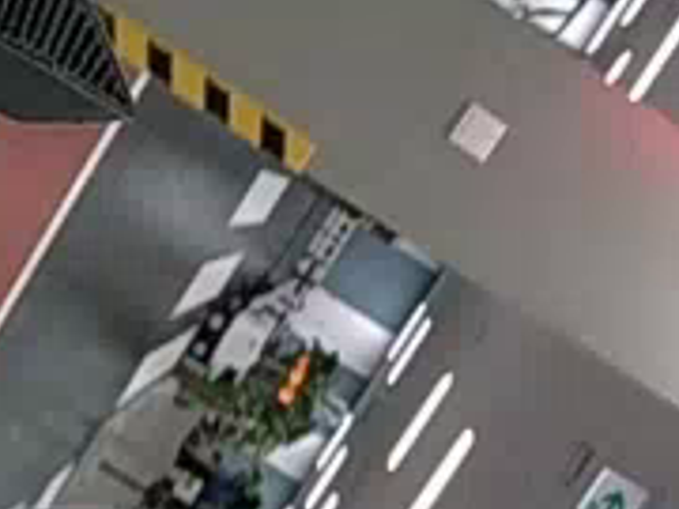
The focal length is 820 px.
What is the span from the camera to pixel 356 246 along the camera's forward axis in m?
15.358

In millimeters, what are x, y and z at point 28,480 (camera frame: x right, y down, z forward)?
(-2102, 1552, 5652)

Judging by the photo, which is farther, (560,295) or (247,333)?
(247,333)

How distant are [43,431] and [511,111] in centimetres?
400.7

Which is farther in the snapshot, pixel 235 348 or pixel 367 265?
pixel 367 265

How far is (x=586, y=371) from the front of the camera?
509.4cm

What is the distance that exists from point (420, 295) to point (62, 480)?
371.56 inches

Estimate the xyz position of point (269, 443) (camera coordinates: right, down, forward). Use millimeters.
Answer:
(-800, 2229, 9572)

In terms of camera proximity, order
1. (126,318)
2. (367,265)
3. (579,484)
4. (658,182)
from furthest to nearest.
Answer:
1. (367,265)
2. (126,318)
3. (579,484)
4. (658,182)

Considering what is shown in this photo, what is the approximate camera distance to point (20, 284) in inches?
136.06

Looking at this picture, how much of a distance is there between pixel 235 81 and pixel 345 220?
1297.4 centimetres

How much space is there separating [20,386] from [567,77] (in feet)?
10.469

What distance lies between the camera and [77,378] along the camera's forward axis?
17.204 ft

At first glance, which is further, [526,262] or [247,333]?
[247,333]

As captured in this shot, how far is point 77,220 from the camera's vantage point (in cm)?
357.9

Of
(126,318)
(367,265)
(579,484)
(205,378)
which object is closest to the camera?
(579,484)

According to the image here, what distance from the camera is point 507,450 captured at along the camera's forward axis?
5.632 meters

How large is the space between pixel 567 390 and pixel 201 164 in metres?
2.717

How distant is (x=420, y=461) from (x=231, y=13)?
617.1 centimetres

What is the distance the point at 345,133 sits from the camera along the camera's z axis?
2.341 meters

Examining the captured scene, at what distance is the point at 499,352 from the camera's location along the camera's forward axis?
25.353 feet

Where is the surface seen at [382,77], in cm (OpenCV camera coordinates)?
(12.8, -49.3, 233.0)

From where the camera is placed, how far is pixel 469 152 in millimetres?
2320
